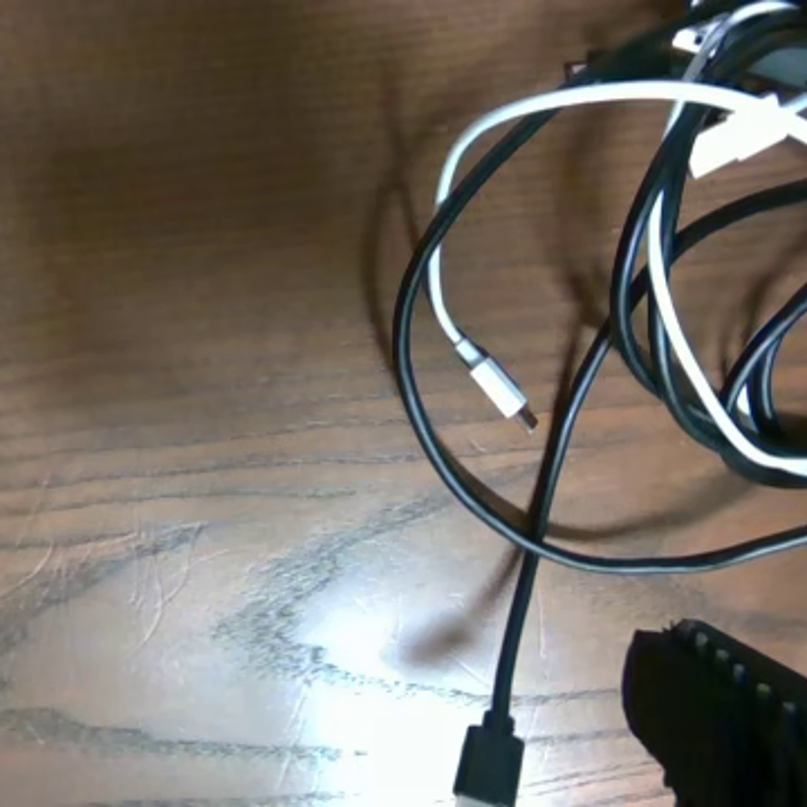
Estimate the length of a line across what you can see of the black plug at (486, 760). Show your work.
Real size: about 1.6 cm
Opposite edges: (463, 755), (520, 768)
Apparent size = sqrt((520 - 463)^2 + (768 - 755)^2) = 58 px
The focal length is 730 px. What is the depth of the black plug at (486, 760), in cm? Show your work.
Depth = focal length * real size / apparent size = 730 * 1.6 / 58 = 20.1 cm
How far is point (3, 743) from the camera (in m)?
0.210
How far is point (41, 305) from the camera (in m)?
0.200
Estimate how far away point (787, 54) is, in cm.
19.5
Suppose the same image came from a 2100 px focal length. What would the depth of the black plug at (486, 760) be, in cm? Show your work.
Depth = focal length * real size / apparent size = 2100 * 1.6 / 58 = 57.9 cm
